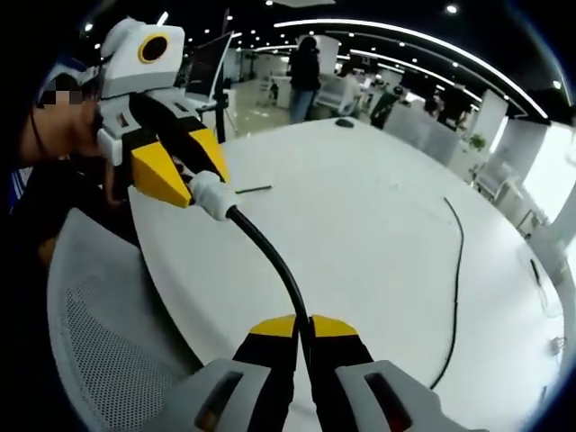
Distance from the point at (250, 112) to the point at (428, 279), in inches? 152.6
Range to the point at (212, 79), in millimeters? 397
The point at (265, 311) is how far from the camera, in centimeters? 23.4
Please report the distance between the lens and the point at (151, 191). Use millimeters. 90
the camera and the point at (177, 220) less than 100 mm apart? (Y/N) N
